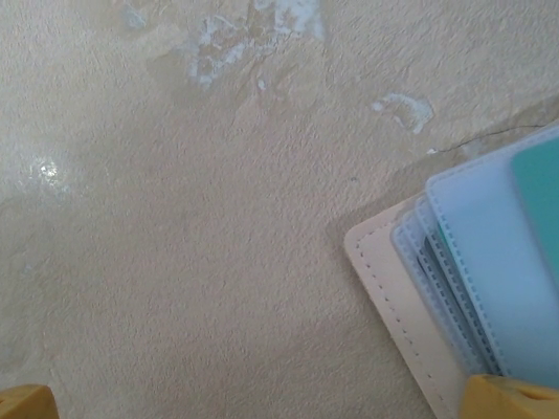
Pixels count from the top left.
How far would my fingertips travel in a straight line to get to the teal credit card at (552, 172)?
approximately 80 mm

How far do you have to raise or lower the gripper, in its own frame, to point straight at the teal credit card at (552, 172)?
up: 49 mm

